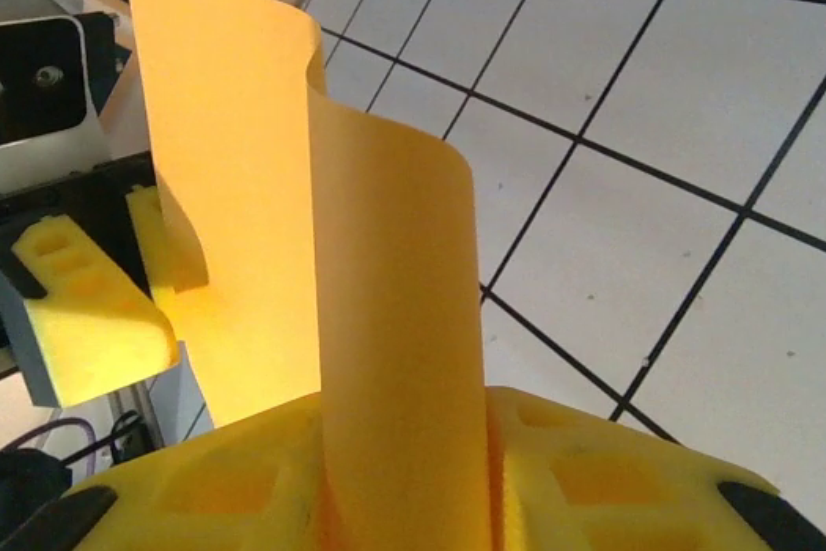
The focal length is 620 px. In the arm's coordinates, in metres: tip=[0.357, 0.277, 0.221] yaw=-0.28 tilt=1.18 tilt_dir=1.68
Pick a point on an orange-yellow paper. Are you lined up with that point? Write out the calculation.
Orange-yellow paper: pixel (279, 161)
Going straight down, the gripper lands at: (804, 508)
Error right in the image: about -0.028 m
Error up in the image: about 0.057 m
Image right, in the arm's axes = (cos(yaw), sin(yaw)) = (cos(-0.28), sin(-0.28)) = (0.961, -0.276)
Image up, in the arm's axes = (-sin(yaw), cos(yaw)) = (0.276, 0.961)
Move = error right * image right + error up * image up = -0.028 * (0.961, -0.276) + 0.057 * (0.276, 0.961) = (-0.011, 0.063) m
Goal = tip + move = (0.357, 0.277) + (-0.011, 0.063) = (0.346, 0.340) m
Distance to move = sqrt((-0.011)^2 + 0.063^2) = 0.064 m
Lined up (within 0.02 m)? 0.064 >= 0.02, so no
